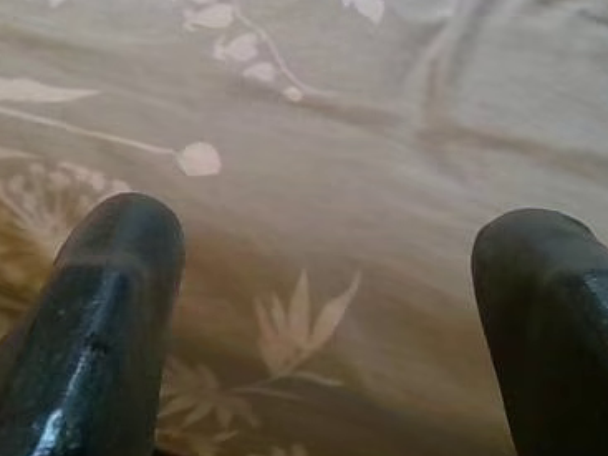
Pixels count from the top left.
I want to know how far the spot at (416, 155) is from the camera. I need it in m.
0.351
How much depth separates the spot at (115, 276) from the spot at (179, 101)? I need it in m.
0.271
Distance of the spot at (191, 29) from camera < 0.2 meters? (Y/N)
N
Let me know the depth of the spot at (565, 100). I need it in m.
0.381
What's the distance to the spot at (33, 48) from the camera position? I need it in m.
0.341
